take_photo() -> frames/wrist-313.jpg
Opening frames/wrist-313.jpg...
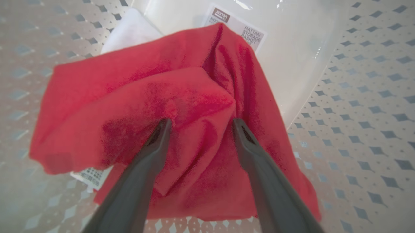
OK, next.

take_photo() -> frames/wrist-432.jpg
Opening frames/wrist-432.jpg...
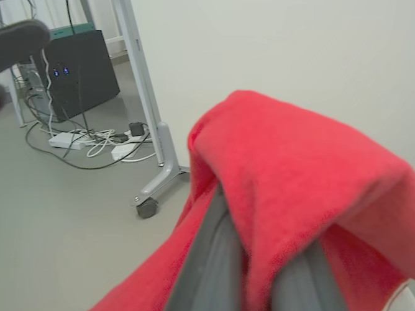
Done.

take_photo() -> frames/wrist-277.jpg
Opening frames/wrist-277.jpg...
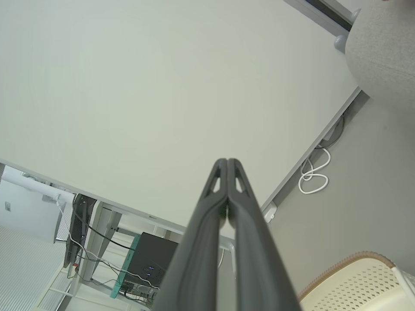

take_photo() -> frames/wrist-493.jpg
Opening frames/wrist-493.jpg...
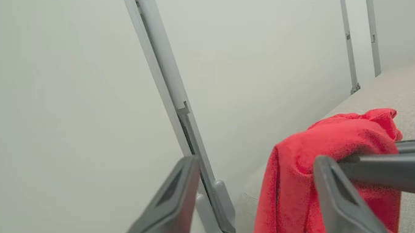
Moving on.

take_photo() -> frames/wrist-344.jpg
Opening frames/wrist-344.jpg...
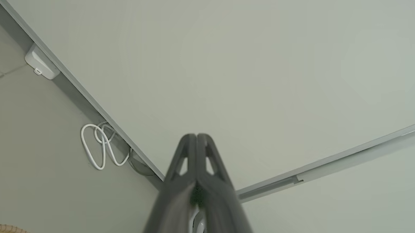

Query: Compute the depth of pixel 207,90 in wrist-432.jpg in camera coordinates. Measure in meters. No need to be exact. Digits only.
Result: 0.86
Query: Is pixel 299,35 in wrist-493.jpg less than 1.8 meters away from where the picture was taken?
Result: Yep
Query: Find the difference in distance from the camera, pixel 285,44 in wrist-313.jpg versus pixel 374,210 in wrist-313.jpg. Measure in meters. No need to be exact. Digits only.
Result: 0.07
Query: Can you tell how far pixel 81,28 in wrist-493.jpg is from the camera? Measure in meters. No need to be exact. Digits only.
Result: 0.69
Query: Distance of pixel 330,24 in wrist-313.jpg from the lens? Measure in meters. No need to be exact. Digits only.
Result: 0.14
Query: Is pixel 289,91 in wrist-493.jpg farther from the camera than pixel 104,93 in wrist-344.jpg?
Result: Yep
